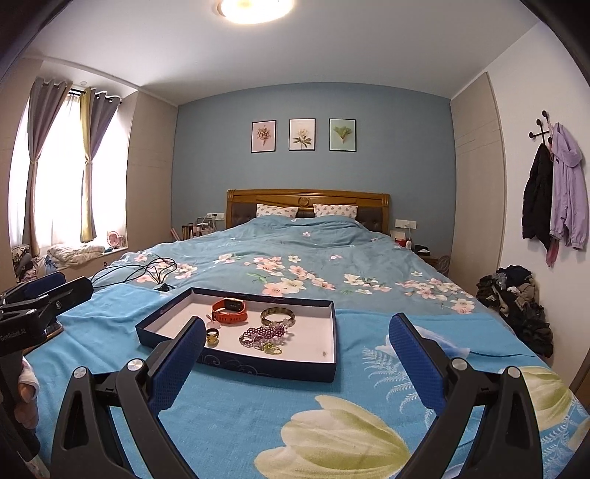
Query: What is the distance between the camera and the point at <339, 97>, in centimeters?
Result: Around 209.3 cm.
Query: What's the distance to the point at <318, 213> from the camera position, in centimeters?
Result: Somewhere near 221.9 cm.
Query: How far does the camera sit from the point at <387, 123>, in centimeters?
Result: That's 207.1 cm.
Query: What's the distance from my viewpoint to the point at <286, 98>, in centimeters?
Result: About 219.3 cm.
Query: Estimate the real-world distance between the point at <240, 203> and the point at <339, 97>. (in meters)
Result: It's about 1.709 m.
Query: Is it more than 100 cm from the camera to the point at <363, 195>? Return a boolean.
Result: True
